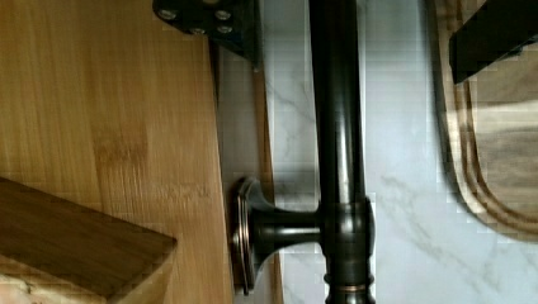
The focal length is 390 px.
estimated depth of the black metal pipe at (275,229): 7 inches
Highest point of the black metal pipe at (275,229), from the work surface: 4 inches
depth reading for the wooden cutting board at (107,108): 6 inches
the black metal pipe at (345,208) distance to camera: 7 inches
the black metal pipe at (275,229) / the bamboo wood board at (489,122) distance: 6 inches
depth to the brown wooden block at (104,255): 5 inches
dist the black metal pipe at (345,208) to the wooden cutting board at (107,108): 4 inches
